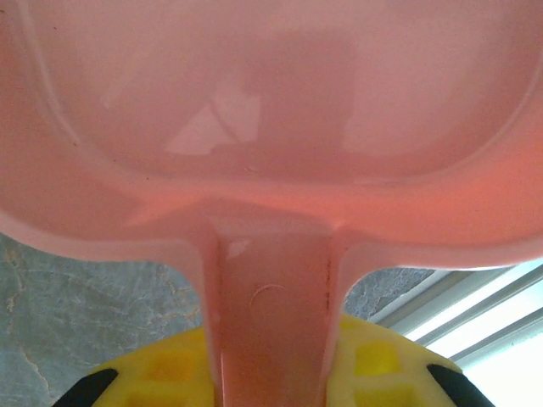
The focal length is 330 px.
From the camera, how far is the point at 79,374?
24.0 centimetres

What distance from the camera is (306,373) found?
0.227ft

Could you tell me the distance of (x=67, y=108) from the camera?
8.0 centimetres

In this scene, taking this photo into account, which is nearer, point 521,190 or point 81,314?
point 521,190

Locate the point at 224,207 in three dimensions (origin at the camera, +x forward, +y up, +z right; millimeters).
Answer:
(71, -1, -9)

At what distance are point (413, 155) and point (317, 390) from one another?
5.7 cm

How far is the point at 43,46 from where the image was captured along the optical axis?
76mm

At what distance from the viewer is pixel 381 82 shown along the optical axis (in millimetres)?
76

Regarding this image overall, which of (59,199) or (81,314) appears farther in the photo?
(81,314)

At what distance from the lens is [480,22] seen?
71 mm

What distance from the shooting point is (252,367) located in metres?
0.069

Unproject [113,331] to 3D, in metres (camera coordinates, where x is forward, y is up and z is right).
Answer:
(0.210, -0.081, -0.098)

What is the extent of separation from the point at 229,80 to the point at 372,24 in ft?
0.111

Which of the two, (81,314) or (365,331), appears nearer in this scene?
(365,331)

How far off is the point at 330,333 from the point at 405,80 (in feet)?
0.189

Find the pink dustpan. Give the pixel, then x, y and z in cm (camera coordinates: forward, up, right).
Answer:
(271, 110), at (7.9, 2.2, 0.1)

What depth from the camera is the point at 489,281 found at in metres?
0.175
